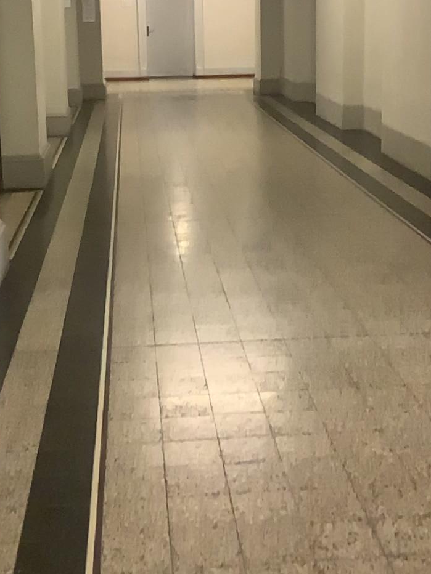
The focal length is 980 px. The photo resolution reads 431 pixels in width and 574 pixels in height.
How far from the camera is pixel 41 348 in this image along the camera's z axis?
4.58 m

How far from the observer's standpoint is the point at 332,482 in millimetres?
3301

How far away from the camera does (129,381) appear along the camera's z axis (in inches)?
165

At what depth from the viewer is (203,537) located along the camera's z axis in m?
3.00

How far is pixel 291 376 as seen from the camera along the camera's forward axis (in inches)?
165

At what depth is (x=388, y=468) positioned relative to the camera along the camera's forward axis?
11.1ft
